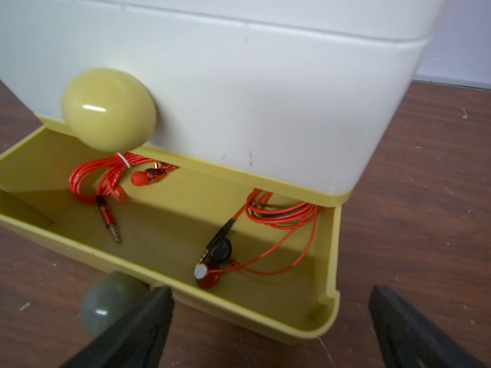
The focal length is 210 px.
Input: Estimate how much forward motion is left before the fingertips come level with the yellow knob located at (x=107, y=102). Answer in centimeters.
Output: 1.8 centimeters
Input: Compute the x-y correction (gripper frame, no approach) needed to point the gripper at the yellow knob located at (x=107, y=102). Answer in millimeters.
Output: left by 58 millimeters, up by 76 millimeters
